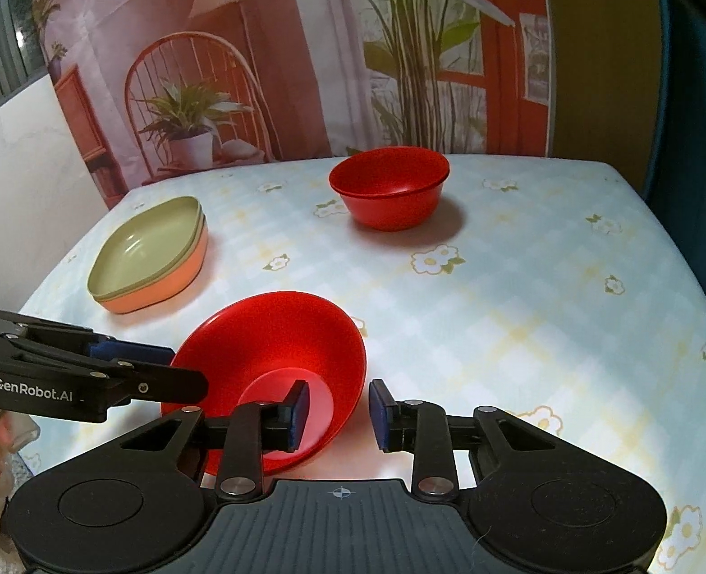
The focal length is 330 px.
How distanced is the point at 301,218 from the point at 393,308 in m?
0.184

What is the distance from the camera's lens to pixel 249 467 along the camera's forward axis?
0.198 feet

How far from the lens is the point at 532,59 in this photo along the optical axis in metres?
0.380

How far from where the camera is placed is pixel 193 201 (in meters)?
0.364

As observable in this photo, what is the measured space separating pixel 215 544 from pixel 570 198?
447 millimetres

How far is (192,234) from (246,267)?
0.222 ft

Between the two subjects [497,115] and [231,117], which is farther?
[231,117]

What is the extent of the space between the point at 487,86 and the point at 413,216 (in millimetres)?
327

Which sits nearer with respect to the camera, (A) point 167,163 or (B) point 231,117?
(B) point 231,117

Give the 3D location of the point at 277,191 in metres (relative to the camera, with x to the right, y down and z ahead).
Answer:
(-0.106, -0.136, 0.457)

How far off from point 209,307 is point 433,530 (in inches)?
11.51

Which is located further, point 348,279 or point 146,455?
point 348,279

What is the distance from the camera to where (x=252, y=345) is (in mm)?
199

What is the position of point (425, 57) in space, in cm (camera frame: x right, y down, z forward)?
(11.9, -36.7, 44.1)

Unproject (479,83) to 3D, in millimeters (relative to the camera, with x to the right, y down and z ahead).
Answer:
(204, -326, 441)

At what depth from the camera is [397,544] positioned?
0.041 meters

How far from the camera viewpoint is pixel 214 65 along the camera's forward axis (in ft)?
1.734

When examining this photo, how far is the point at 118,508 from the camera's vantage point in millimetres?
39

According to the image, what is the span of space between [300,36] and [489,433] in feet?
2.047

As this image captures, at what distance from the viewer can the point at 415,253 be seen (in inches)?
11.97

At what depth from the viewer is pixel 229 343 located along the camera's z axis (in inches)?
7.62

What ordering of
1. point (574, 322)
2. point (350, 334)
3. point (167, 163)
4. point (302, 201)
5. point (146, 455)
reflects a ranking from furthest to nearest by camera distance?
point (167, 163) > point (302, 201) > point (574, 322) > point (350, 334) > point (146, 455)

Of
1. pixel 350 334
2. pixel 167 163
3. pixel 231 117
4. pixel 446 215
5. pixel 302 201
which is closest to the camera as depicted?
pixel 350 334
